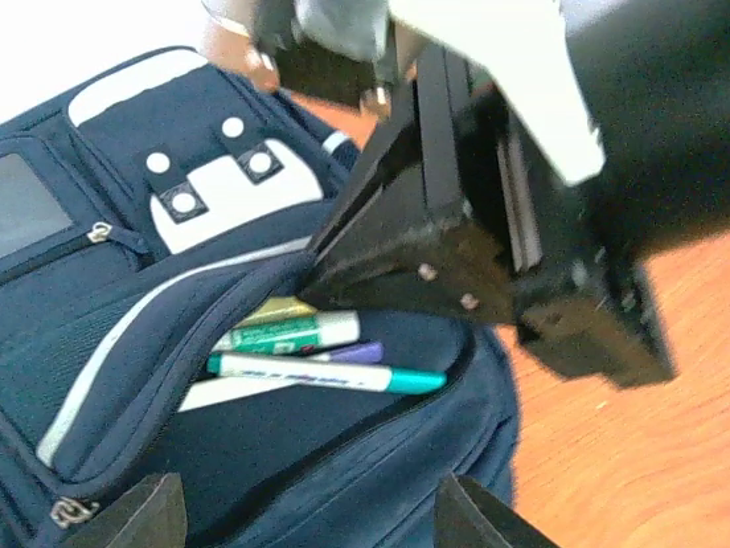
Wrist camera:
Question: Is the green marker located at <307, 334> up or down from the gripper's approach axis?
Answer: Down.

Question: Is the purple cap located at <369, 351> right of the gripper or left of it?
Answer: Right.

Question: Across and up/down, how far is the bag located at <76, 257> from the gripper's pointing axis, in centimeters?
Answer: Left by 14.8 cm; down by 2.9 cm.

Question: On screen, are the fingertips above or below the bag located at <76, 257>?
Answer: Below.

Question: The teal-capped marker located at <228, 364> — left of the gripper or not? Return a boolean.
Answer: True

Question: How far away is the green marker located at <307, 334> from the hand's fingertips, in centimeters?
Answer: Approximately 18.5 cm.

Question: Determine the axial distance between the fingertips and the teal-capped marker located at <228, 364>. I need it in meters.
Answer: Approximately 0.159 m.

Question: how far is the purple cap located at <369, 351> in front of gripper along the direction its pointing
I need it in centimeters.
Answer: Approximately 17.7 cm.

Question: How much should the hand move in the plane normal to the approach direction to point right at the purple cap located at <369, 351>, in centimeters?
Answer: Right by 3.2 cm; down by 6.2 cm.

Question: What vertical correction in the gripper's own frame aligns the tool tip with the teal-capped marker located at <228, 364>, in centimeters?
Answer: Down by 6.1 cm.

